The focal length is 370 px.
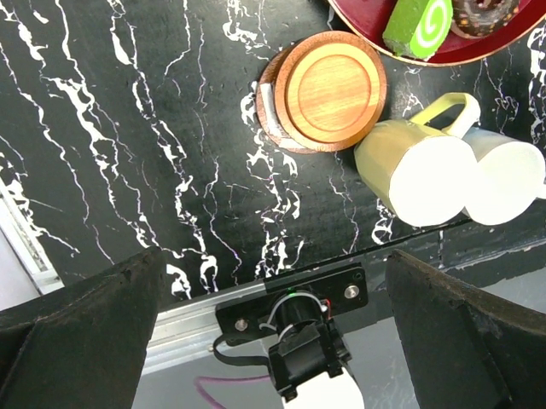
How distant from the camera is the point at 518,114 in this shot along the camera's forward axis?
426 mm

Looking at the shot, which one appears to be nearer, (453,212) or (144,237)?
(453,212)

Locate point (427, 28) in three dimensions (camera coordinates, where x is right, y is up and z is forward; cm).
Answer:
(13.7, 15.6, 32.2)

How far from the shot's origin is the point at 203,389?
0.52m

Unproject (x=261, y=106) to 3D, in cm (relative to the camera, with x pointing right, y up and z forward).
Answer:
(-1.1, 9.5, 36.1)

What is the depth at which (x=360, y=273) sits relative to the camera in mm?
486

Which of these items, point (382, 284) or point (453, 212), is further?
point (382, 284)

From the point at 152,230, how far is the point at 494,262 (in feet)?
1.52

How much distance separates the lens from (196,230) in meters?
0.42

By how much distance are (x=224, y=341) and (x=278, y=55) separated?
0.36 m

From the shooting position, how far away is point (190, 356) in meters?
0.49

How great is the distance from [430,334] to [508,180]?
316 mm

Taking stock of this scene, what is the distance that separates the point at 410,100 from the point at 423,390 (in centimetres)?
35.0

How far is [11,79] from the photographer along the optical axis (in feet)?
1.06

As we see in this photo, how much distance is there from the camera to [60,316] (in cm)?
7.9

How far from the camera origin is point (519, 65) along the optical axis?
1.316 ft

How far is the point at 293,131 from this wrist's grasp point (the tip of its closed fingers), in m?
0.22

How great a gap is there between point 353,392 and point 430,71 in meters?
0.33

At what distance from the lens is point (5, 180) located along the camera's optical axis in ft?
1.17

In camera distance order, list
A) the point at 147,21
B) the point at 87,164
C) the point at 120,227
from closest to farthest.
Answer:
the point at 147,21 → the point at 87,164 → the point at 120,227

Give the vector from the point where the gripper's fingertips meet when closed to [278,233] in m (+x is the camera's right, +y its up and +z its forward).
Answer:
(0.006, -0.016, 0.287)

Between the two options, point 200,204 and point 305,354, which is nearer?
point 305,354

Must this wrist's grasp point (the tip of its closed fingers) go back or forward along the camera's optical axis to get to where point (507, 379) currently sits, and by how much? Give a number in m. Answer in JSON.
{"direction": "back", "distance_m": 0.081}

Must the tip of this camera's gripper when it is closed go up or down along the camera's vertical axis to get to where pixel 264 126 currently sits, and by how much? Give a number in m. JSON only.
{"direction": "up", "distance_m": 0.097}

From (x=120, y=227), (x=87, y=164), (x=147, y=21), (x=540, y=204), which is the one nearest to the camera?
(x=147, y=21)

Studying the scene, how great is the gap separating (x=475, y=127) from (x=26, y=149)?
476 millimetres

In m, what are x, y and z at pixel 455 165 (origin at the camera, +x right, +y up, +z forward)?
(0.155, 0.033, 0.308)
